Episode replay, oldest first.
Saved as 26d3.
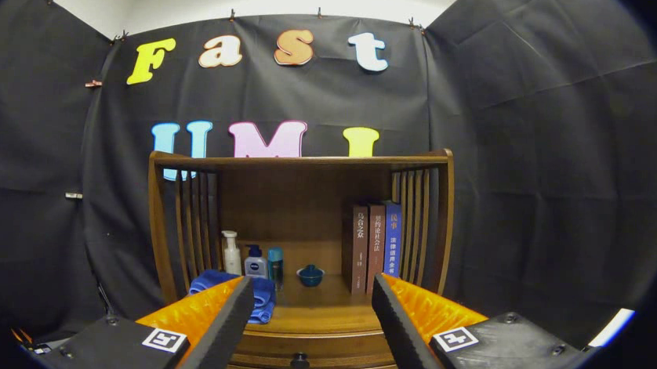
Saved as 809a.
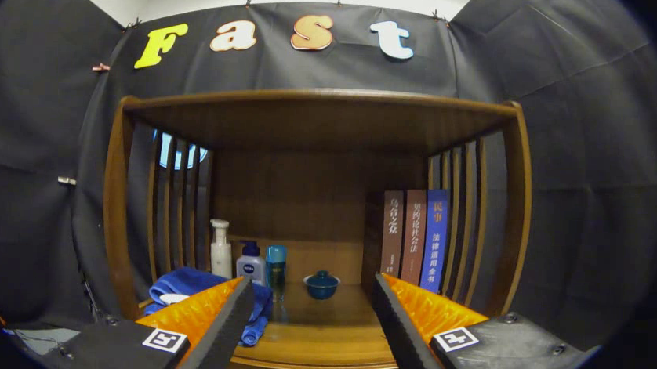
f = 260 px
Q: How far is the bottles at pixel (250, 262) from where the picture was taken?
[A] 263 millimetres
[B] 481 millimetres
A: B
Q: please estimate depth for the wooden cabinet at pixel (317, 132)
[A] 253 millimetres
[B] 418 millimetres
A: B
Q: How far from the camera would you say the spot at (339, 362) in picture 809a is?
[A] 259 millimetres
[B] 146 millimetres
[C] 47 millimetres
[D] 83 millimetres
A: A
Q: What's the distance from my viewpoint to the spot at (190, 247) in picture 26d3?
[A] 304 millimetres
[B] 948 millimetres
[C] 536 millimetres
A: C
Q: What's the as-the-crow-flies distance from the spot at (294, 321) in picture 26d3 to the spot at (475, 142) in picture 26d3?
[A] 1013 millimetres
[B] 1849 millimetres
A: A
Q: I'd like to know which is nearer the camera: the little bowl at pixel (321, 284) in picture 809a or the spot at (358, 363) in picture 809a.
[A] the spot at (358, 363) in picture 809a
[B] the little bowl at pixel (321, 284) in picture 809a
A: A
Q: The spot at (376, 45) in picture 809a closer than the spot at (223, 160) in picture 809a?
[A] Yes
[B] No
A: B
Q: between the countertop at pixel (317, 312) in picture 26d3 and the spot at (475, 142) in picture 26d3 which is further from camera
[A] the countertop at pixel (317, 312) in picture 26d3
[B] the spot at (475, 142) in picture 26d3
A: B
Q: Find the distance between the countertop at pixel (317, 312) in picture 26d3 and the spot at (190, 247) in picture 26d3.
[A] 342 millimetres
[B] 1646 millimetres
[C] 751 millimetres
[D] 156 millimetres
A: A
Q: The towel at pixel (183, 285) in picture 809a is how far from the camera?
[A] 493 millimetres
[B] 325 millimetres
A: B
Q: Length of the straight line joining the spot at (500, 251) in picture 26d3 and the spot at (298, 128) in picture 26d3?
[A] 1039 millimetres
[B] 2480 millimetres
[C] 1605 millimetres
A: A
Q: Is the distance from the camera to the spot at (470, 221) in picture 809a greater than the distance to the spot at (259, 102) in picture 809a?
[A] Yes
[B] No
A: A
